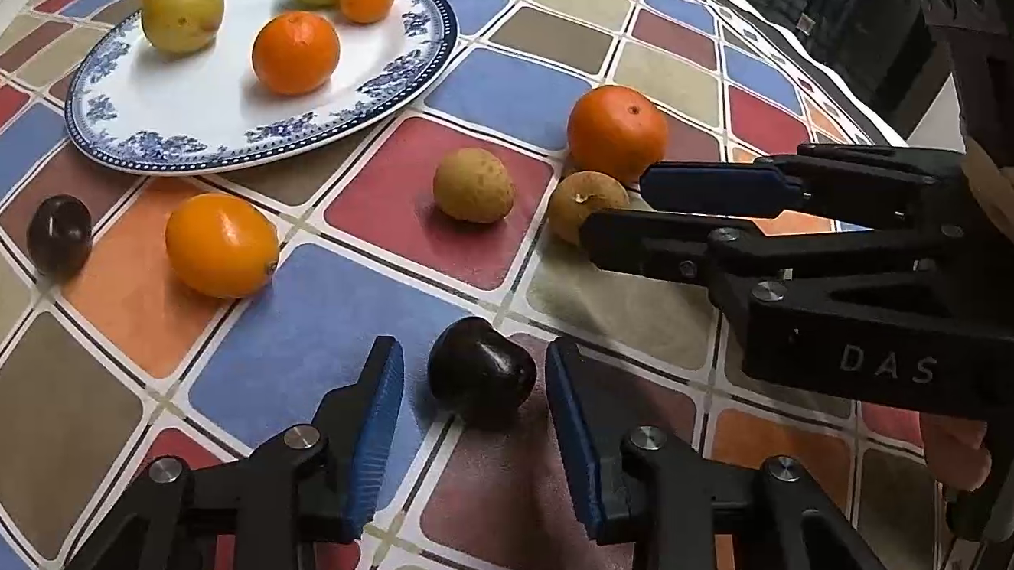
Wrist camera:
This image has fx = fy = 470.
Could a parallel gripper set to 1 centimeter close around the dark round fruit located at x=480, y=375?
no

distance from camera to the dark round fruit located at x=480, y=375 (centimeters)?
10.9

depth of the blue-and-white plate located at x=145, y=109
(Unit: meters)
0.177

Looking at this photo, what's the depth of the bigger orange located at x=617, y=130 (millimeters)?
166

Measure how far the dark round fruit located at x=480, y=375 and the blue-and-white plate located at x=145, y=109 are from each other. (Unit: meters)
0.193

